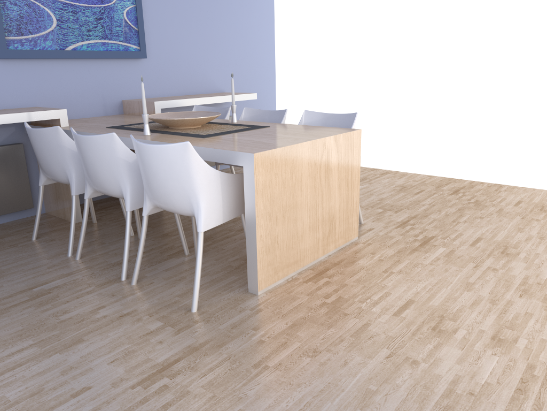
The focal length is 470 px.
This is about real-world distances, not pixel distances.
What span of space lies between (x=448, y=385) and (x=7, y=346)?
1.76 meters

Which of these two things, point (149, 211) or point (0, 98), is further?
point (0, 98)

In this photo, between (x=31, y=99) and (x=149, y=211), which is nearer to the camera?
(x=149, y=211)

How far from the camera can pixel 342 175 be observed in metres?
2.83

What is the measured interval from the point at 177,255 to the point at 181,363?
113 cm

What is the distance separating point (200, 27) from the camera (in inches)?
188

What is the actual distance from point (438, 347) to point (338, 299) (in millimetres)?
543

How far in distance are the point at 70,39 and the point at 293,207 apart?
2.46m

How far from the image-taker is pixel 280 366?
5.95 feet

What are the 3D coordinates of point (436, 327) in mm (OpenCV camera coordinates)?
(707, 529, 2052)

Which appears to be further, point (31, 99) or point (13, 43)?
point (31, 99)

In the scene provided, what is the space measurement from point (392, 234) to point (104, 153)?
6.19 ft

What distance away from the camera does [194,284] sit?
7.32 ft

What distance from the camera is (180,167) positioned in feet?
7.02

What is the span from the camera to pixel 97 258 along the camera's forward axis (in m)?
2.89

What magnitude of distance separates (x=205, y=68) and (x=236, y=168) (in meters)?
1.13

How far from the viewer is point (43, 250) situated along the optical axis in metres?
3.04

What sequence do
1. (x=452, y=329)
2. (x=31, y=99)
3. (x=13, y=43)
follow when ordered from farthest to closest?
1. (x=31, y=99)
2. (x=13, y=43)
3. (x=452, y=329)

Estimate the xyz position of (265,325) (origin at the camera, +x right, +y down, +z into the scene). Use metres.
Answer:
(-0.03, 0.53, 2.10)

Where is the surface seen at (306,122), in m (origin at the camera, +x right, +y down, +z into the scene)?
(0.24, -0.60, 3.44)

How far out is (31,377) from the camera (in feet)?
5.84

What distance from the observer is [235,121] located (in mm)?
3407

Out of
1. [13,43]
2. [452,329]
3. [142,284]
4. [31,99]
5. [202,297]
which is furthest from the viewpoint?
[31,99]
